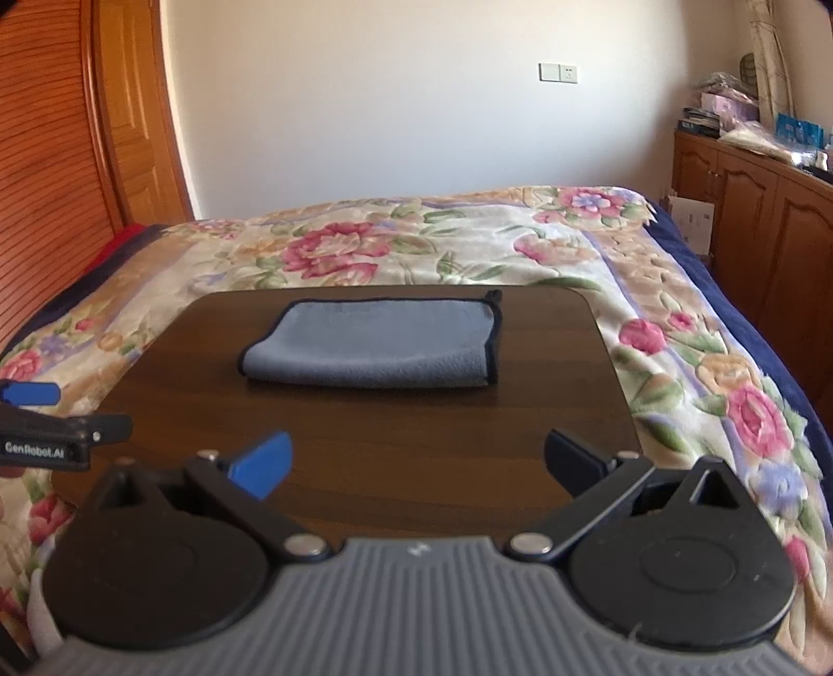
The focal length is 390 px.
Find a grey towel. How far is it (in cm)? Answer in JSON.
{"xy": [374, 341], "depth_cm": 46.1}
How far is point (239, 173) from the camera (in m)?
1.721
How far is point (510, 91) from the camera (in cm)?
137.6
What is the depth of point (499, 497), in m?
0.285
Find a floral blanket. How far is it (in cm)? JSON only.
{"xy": [698, 395], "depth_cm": 36.2}
